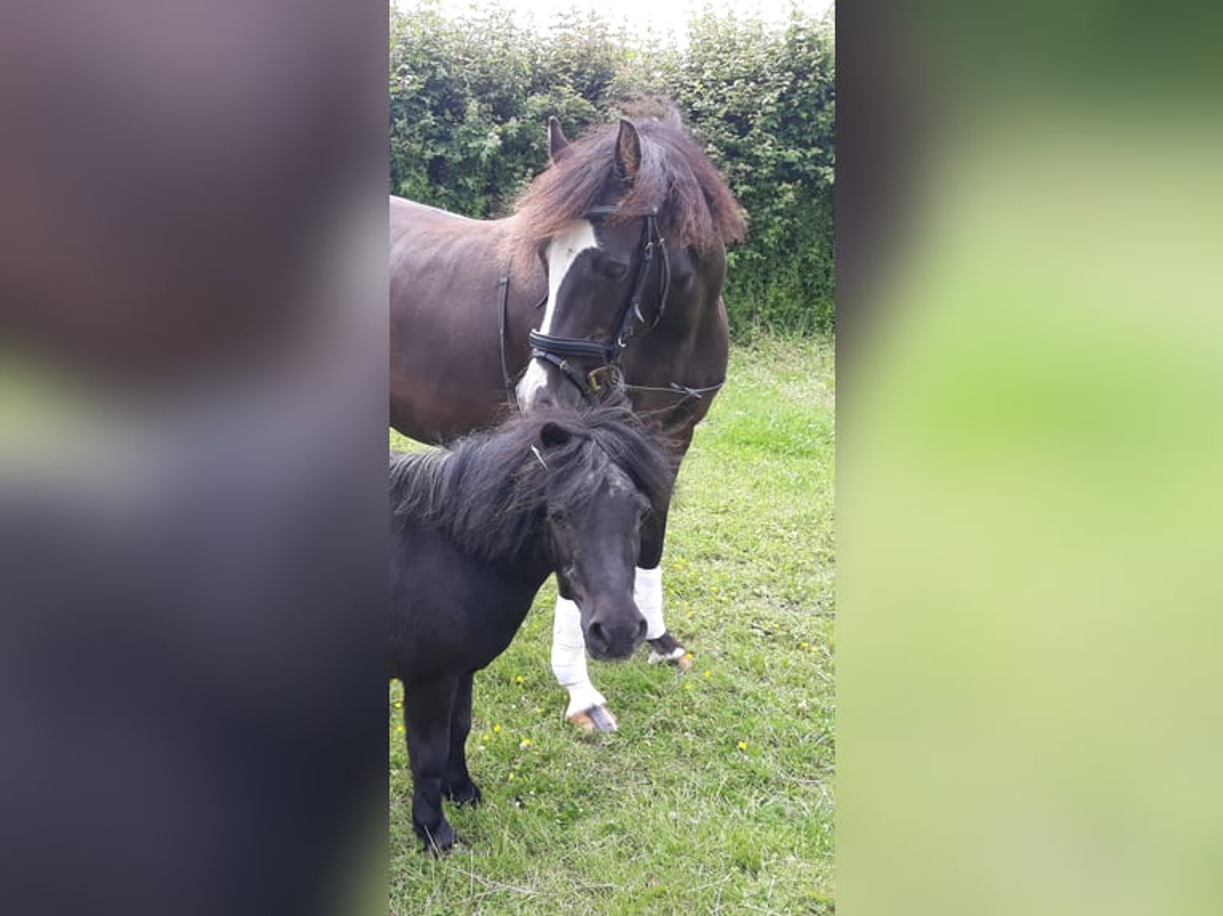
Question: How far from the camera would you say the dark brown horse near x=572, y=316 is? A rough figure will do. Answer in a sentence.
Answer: From the viewpoint of this photo, the dark brown horse near x=572, y=316 is 2.9 m away.

